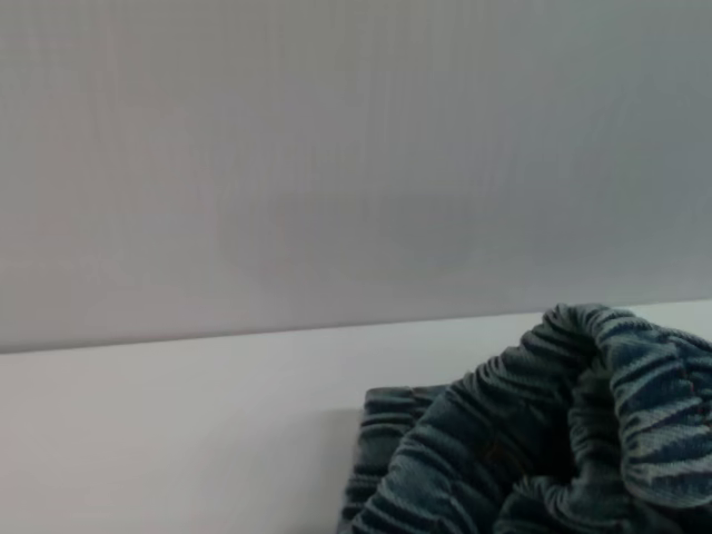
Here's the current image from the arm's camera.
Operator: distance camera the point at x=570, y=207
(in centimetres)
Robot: 27.2 cm
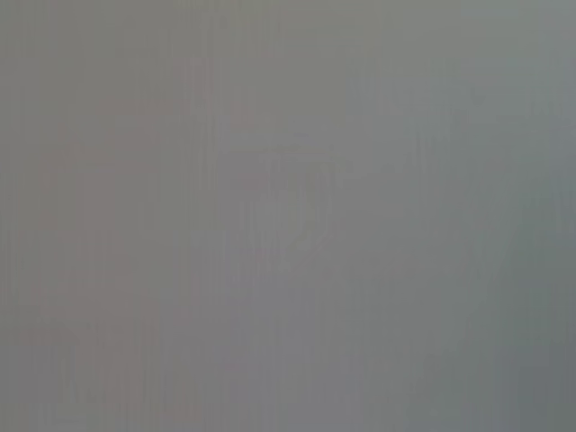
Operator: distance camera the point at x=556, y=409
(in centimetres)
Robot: 45.5 cm
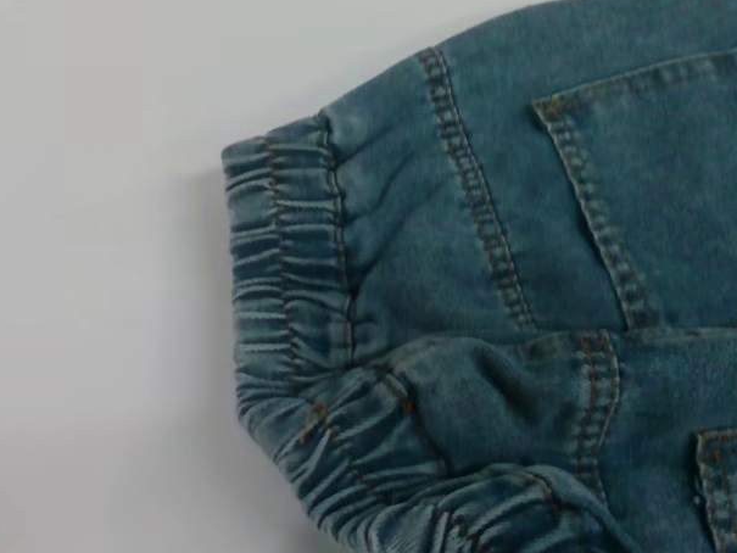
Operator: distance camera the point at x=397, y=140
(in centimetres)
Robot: 31.9 cm
